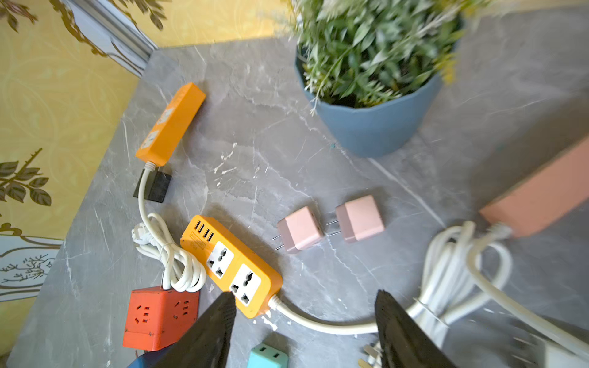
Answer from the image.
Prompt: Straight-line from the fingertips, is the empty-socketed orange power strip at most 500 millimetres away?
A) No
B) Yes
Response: B) Yes

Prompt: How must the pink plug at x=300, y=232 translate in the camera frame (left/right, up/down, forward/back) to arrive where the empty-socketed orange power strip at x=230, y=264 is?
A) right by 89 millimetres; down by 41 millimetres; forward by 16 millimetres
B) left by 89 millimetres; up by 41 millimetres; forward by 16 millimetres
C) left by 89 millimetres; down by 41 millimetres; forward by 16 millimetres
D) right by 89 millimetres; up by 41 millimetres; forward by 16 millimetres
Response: C) left by 89 millimetres; down by 41 millimetres; forward by 16 millimetres

